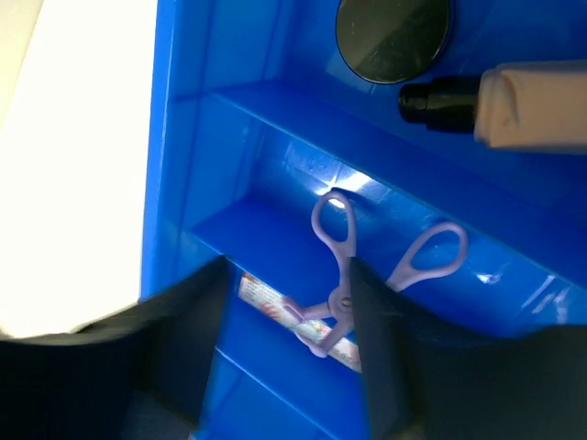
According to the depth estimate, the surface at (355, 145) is 6.3 inches from the camera.
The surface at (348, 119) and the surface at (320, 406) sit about 7.1 inches from each other.
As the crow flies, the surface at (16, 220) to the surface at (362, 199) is 19.0 inches.
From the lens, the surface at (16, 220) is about 18.3 inches away.
